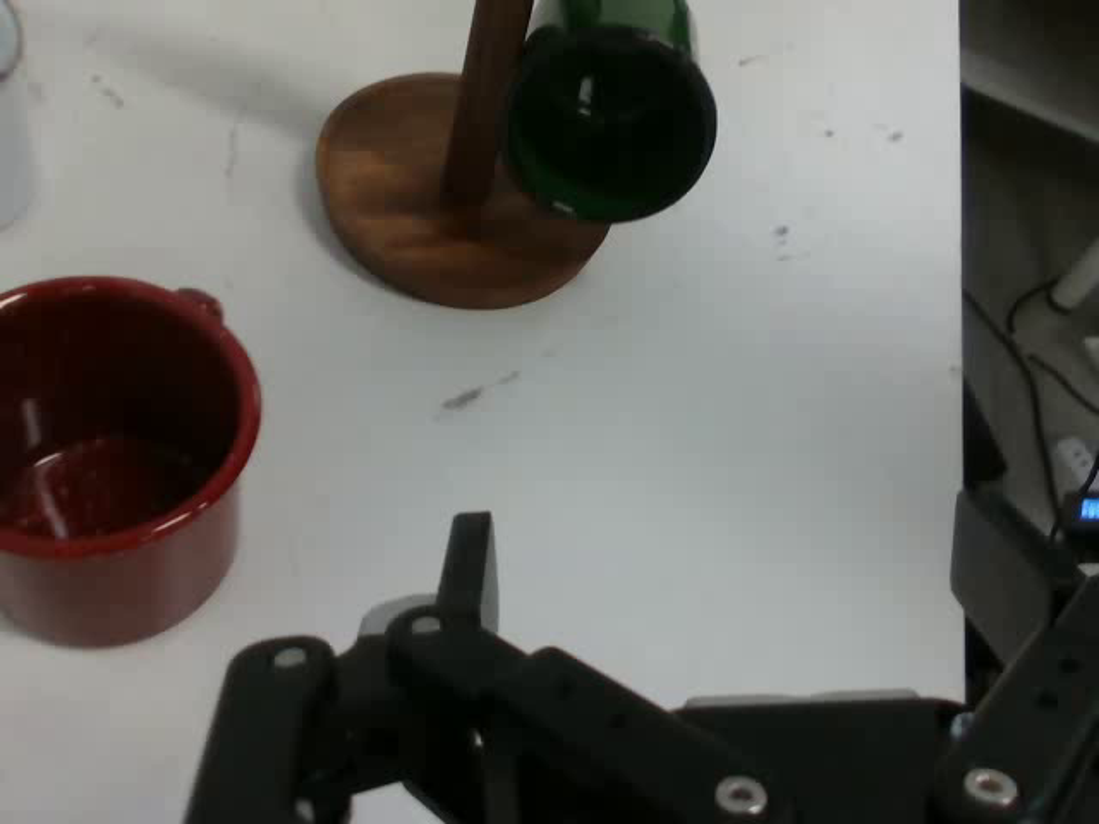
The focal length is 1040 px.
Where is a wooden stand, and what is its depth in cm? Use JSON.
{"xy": [425, 206], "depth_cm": 49.4}
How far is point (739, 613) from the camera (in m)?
0.435
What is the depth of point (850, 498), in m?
0.484
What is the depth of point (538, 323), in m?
0.490
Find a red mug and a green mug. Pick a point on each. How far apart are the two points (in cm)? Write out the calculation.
Red mug: at (127, 381), depth ≈ 37.9 cm
Green mug: at (612, 110), depth ≈ 50.2 cm
Difference across the image ≈ 22.7 cm
Depth difference = 50.2 − 37.9 = 12.3 cm
Total distance = √(difference across the image² + depth difference²) = √(22.7² + 12.3²) = 25.8 cm
